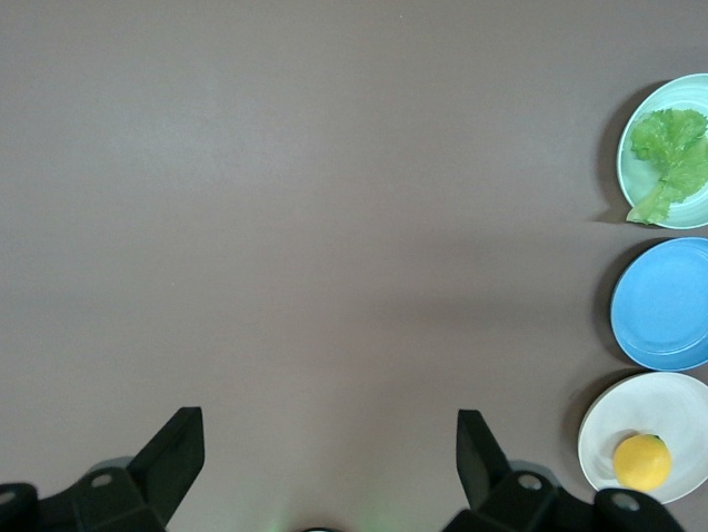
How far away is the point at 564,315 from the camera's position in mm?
629

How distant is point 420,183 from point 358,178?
0.085m

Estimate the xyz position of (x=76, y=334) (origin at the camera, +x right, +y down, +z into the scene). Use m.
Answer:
(-0.406, 0.100, 0.627)

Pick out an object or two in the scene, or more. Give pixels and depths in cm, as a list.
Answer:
- empty blue plate [665,305]: 62.0 cm
- lemon [642,462]: 62.3 cm

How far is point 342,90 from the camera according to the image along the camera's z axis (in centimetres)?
56.8

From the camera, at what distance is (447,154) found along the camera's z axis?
584mm

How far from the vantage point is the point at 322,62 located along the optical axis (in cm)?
56.1

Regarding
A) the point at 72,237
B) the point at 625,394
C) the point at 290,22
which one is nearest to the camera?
the point at 290,22

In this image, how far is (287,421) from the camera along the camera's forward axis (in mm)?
655

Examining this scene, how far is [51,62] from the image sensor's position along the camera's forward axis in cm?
55.8

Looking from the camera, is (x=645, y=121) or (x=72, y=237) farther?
(x=72, y=237)

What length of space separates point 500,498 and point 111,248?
633mm

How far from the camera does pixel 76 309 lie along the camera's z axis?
620 mm

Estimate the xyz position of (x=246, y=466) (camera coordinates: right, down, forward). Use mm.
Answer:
(-169, 314, 669)

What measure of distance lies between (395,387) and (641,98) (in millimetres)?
527

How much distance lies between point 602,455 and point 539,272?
31.6 centimetres

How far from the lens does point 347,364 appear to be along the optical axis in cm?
63.9

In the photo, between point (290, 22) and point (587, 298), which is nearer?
point (290, 22)
